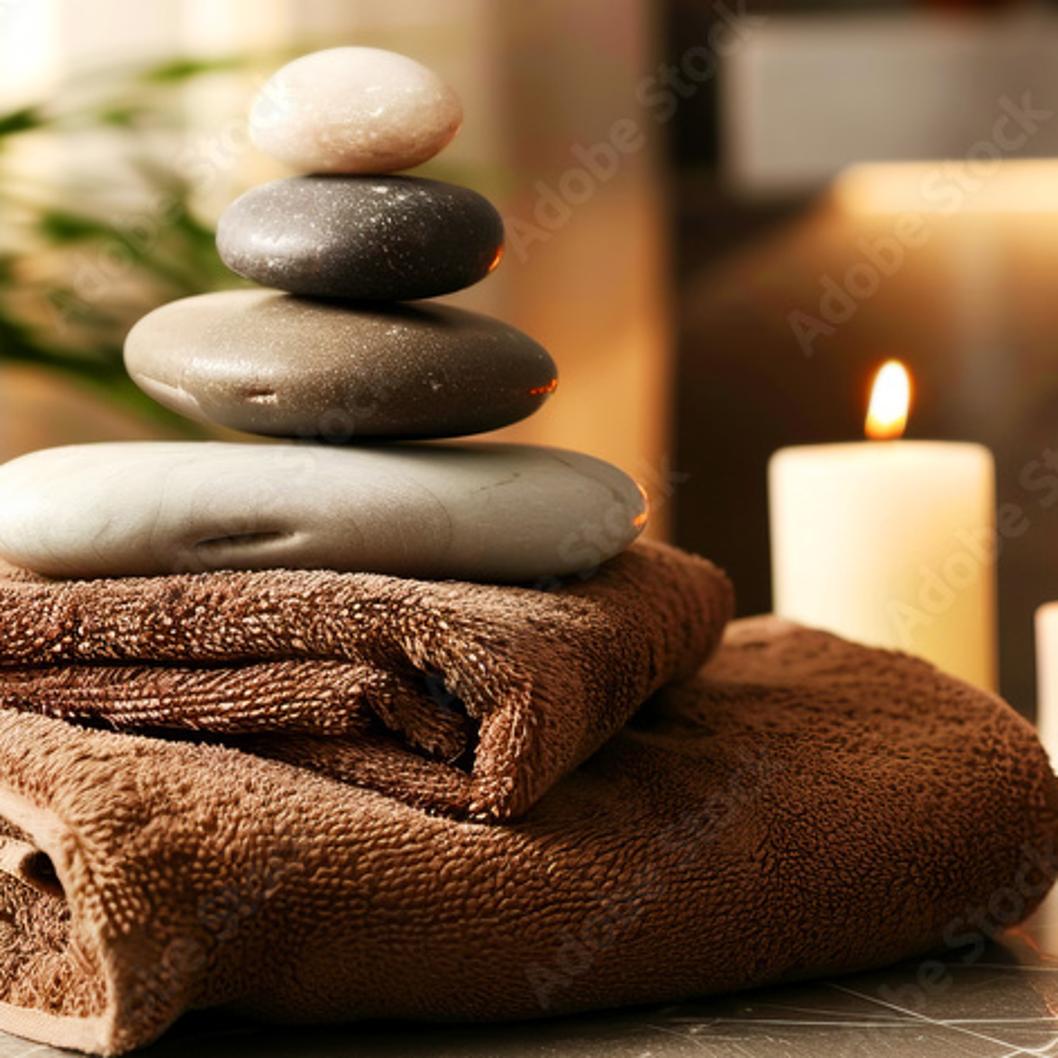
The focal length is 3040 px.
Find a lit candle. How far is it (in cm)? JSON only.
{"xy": [890, 540], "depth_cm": 98.0}
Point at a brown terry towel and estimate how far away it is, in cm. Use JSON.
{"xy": [394, 888], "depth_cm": 68.8}
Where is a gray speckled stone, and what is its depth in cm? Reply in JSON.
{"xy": [304, 511], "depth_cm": 72.6}
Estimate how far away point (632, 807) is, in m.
0.73
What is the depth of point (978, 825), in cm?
76.5
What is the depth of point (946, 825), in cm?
75.9
